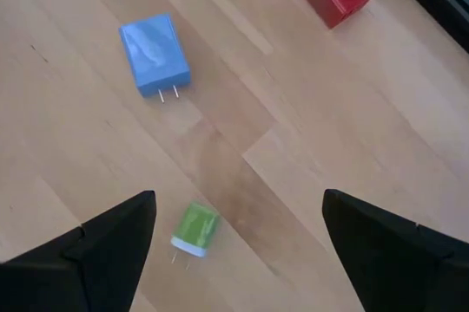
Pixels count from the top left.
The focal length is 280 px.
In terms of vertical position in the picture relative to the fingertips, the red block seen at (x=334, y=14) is further up.
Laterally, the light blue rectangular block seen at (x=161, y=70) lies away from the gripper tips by 2.2 inches to the left.
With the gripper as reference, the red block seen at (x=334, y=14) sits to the right.
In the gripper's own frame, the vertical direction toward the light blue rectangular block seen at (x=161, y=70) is up.
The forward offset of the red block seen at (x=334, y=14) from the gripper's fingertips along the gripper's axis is 7.5 inches.
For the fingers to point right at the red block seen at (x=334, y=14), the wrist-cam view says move up.
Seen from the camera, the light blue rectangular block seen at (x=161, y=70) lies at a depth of 9.1 inches.
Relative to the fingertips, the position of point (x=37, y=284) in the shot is lower.
